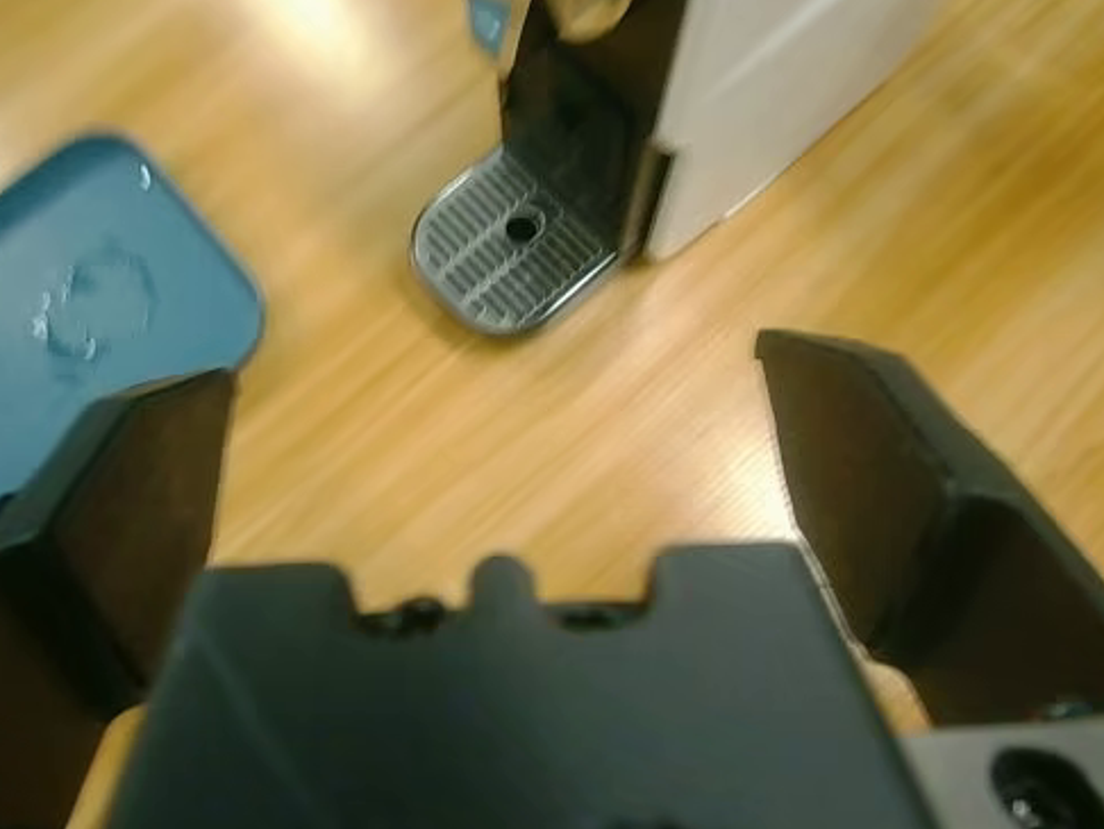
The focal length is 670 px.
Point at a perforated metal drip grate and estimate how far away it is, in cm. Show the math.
Location: (503, 250)
Endpoints: (442, 195), (562, 306)
Apparent span = sqrt((562 - 442)^2 + (306 - 195)^2) = 163 px
Real span: about 8.1 cm
Depth = focal length * real span / apparent span = 670 * 8.1 / 163 = 33.3 cm
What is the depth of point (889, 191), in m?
0.343
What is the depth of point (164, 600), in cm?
9.3
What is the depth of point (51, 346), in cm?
34.9
